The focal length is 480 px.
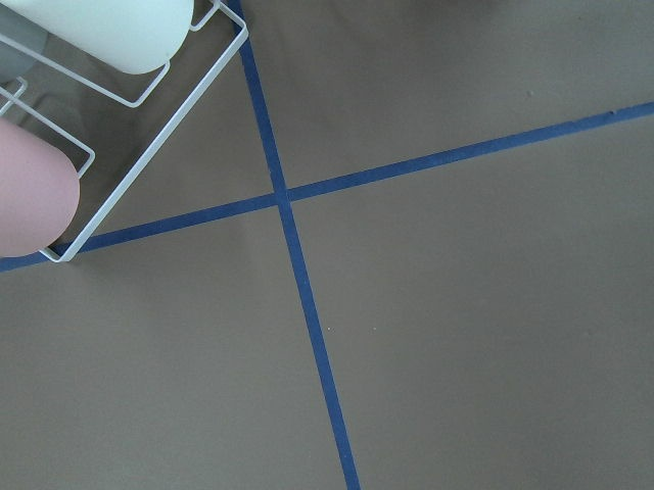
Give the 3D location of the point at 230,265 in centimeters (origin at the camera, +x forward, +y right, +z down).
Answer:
(37.0, -7.6, 1.4)

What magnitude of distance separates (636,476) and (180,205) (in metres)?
0.417

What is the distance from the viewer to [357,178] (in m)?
0.371

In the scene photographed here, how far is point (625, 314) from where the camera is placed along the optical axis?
1.222 feet

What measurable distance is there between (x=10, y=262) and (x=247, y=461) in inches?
9.49

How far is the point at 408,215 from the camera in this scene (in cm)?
37.1

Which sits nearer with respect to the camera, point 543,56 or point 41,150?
point 41,150

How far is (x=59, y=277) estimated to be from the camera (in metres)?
0.369

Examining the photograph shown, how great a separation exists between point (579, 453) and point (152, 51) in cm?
41.9

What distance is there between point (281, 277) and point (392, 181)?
4.52 inches

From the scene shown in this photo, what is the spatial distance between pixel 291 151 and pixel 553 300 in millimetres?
235

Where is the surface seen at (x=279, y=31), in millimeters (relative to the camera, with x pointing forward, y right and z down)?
(370, -37, -169)

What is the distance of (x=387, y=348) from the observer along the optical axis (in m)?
0.371

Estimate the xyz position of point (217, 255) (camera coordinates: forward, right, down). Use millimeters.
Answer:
(370, -86, 6)

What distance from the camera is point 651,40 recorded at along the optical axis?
37.2 cm

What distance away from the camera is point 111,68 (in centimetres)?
37.0

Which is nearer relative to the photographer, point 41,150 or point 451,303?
point 41,150

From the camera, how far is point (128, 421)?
369 mm

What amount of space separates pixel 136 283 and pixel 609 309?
370mm

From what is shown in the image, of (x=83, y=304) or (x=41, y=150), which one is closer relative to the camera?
(x=41, y=150)

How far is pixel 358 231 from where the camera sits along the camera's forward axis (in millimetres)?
371
